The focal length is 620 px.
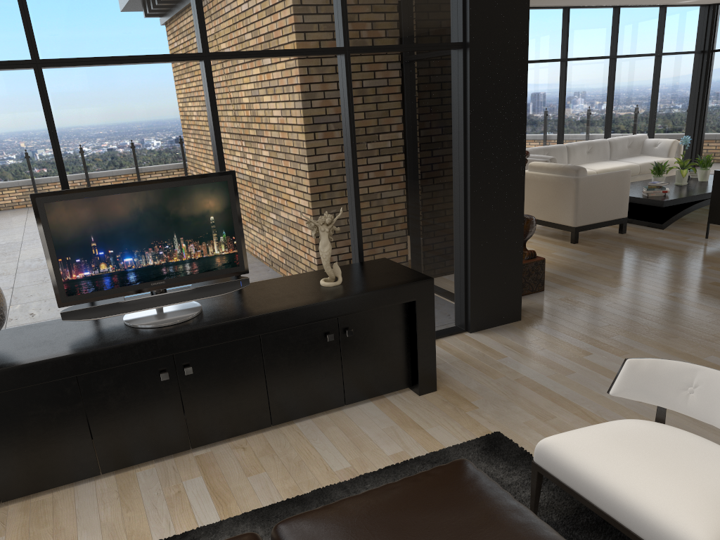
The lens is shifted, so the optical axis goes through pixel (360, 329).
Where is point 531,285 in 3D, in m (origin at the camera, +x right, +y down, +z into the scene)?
(1.52, -0.39, 5.51)

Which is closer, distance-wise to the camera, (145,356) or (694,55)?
(145,356)

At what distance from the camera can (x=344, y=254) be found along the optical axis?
4.22 meters

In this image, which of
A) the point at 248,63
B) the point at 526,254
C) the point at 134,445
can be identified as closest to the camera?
the point at 134,445

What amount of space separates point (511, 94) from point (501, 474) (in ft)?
8.84

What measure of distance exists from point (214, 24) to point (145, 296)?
1.57 m

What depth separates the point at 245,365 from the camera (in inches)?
133

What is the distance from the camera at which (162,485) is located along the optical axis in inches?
124

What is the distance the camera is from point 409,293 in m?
3.60

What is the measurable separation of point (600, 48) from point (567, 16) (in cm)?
85

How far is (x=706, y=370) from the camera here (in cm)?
246

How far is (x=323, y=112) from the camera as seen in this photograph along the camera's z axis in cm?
387

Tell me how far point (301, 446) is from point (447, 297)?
186 centimetres

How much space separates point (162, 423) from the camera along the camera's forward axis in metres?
3.27

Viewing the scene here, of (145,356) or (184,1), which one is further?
(184,1)

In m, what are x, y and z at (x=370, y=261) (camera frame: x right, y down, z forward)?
(0.07, -0.44, 4.08)

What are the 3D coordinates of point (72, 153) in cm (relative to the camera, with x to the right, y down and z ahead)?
(-155, -95, 334)

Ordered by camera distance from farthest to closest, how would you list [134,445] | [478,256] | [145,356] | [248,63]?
[478,256] > [248,63] > [134,445] > [145,356]

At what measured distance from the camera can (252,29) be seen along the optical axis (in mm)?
3547

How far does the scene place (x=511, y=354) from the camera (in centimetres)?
435

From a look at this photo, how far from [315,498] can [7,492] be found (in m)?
1.52

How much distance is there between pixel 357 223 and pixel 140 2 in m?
1.76

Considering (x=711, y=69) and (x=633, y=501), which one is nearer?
(x=633, y=501)
